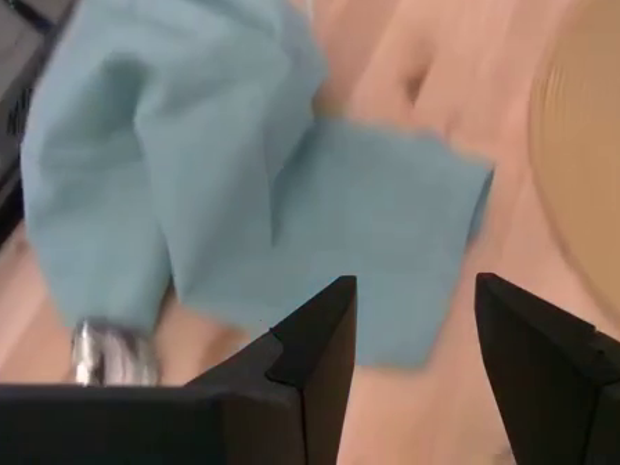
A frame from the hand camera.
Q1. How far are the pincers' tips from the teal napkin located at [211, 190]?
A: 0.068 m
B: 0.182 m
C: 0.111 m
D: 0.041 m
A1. B

